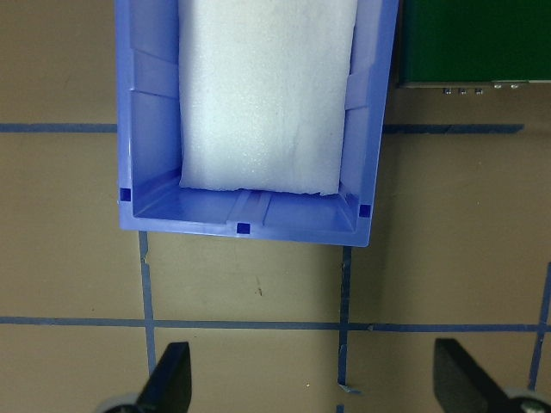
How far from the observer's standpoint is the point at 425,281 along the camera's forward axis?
1.549 feet

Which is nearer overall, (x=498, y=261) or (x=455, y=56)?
(x=455, y=56)

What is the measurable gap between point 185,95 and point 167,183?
0.088 metres

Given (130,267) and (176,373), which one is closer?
(176,373)

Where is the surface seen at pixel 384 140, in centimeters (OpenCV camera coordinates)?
(11.6, -7.3, 43.4)

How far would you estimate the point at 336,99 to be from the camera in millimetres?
388

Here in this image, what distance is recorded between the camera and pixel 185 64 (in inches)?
15.06

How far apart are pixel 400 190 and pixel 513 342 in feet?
0.794

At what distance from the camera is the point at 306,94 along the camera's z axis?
1.272 ft

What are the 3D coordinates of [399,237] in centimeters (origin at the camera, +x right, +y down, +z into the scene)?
(14.1, 3.3, 46.0)

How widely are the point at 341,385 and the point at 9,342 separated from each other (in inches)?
16.70

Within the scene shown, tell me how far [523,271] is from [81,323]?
0.536 meters

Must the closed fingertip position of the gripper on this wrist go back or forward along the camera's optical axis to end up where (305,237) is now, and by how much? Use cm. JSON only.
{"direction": "forward", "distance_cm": 15.7}

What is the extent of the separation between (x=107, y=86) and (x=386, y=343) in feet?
1.439

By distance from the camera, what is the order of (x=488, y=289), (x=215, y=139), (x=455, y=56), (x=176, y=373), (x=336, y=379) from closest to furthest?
1. (x=176, y=373)
2. (x=455, y=56)
3. (x=215, y=139)
4. (x=488, y=289)
5. (x=336, y=379)

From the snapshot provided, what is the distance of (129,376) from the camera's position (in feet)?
1.672

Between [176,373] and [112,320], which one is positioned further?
[112,320]

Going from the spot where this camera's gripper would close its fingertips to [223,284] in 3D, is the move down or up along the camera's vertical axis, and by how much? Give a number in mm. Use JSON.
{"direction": "down", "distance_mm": 34}

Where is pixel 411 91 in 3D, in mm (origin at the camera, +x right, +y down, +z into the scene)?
(141, -123, 421)

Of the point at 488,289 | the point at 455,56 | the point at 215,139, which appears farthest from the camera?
the point at 488,289

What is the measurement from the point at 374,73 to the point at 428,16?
9.8 centimetres

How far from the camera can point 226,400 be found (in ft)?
1.689

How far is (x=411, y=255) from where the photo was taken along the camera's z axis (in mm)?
465

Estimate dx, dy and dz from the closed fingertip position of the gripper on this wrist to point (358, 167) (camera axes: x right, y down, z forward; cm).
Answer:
(5.3, -9.0, 16.2)

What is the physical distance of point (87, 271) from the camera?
1.564 feet

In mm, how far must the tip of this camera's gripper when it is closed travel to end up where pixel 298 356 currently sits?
361

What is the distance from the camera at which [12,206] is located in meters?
0.460
